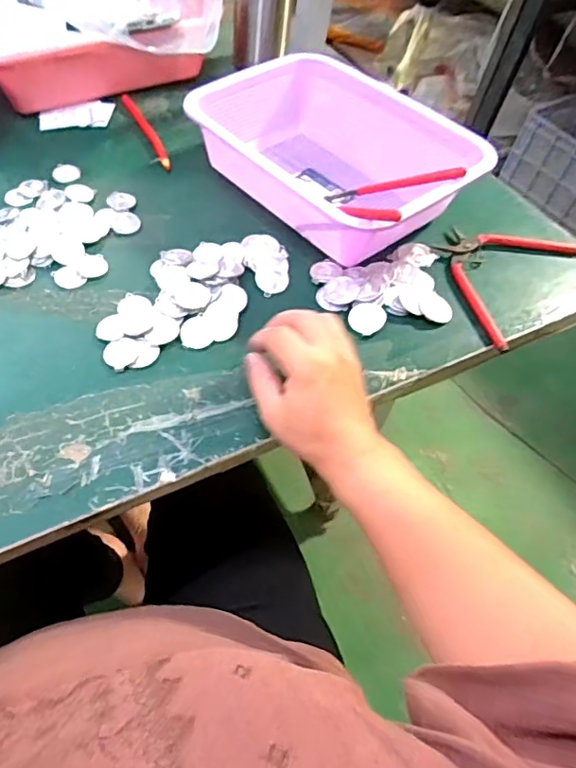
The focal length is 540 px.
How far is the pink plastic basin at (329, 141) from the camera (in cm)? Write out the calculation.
Edge pixels: (183, 105), (495, 164)
True size ≈ 32.1 cm
Size in pixels = sqrt((495 - 183)^2 + (164 - 105)^2) = 318 px
Distance from the camera = focal length * true size / size in pixels = 540 * 32.1 / 318 = 54.5 cm
